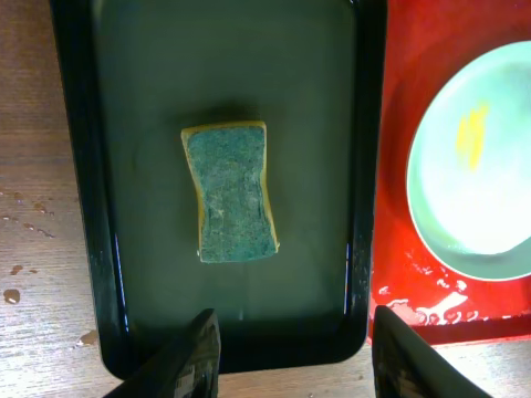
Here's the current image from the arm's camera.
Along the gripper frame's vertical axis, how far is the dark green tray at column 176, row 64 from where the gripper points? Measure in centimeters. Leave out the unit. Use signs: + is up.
4.8
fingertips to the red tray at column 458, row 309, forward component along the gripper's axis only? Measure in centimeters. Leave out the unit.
17.6
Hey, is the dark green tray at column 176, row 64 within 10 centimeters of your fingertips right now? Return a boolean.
False
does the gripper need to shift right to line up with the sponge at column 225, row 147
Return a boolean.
False
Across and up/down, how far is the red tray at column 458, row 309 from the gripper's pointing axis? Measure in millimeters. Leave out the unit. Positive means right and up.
[145, -159]
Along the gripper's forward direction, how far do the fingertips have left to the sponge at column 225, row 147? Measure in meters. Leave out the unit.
0.152
